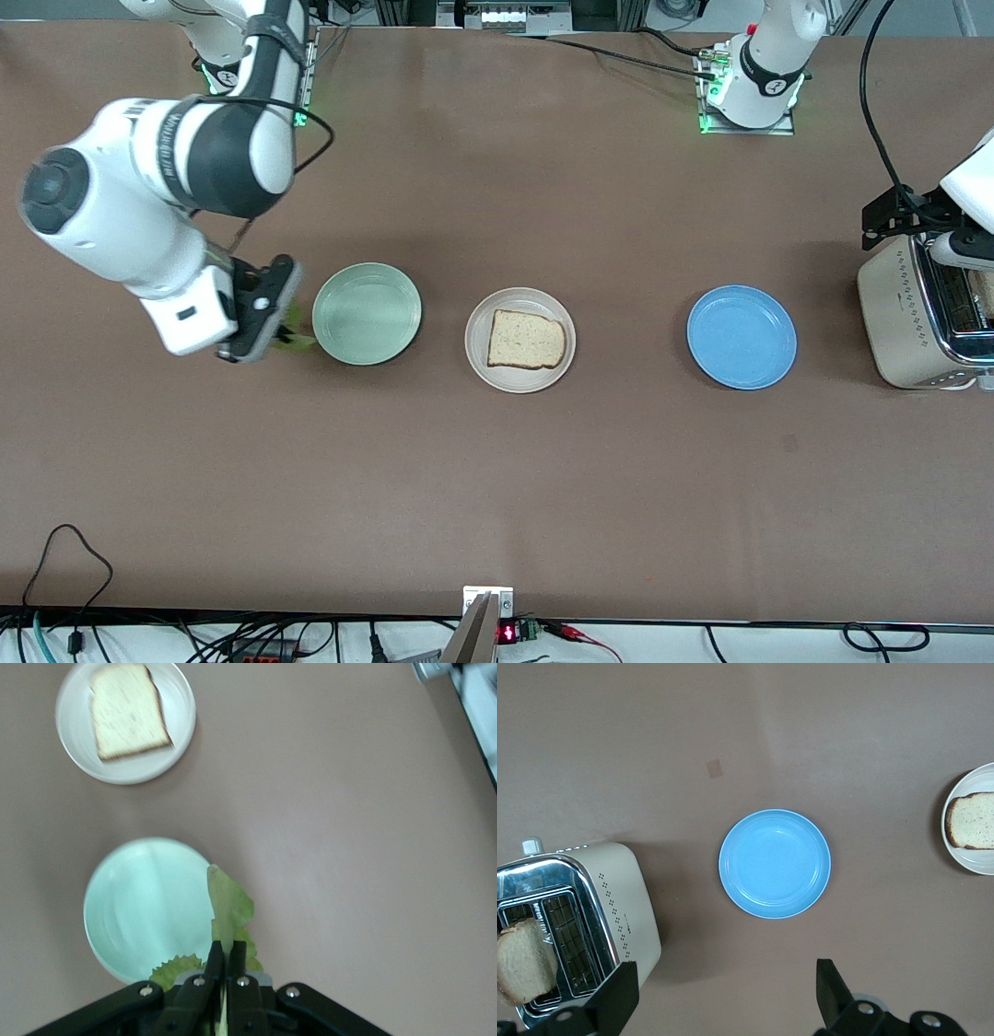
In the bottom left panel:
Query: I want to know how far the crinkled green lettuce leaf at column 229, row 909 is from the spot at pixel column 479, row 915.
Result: around 41.8 cm
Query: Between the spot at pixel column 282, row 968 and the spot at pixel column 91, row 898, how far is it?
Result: around 28.3 cm
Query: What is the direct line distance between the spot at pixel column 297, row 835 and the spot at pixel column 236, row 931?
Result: around 28.3 cm
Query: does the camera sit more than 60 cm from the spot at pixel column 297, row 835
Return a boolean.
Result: false
